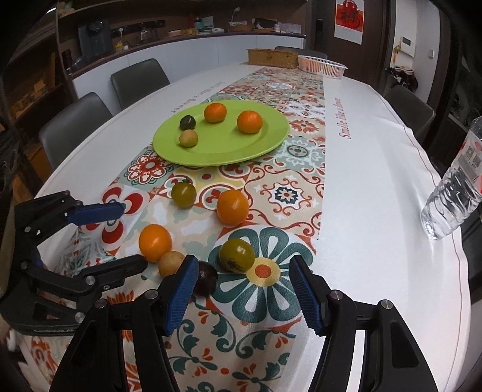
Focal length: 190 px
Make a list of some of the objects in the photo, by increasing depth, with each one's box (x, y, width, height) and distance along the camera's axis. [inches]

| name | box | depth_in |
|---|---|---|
| dark round fruit | [193, 261, 25, 36] | 5.1 |
| light brown round fruit | [158, 251, 26, 26] | 5.2 |
| green tomato | [219, 238, 36, 35] | 5.4 |
| orange fruit | [138, 224, 34, 38] | 5.7 |
| orange fruit | [217, 190, 32, 36] | 6.5 |
| green tomato | [171, 182, 26, 26] | 7.1 |
| light brown round fruit | [179, 130, 19, 17] | 9.6 |
| orange fruit | [237, 110, 26, 24] | 10.1 |
| green plate | [153, 100, 136, 67] | 10.3 |
| dark round fruit | [180, 115, 16, 16] | 11.0 |
| orange fruit | [204, 102, 23, 21] | 11.2 |
| white plastic basket | [298, 55, 49, 24] | 25.2 |
| brown wicker basket | [248, 49, 50, 20] | 27.8 |
| gray chair | [111, 58, 59, 52] | 29.2 |

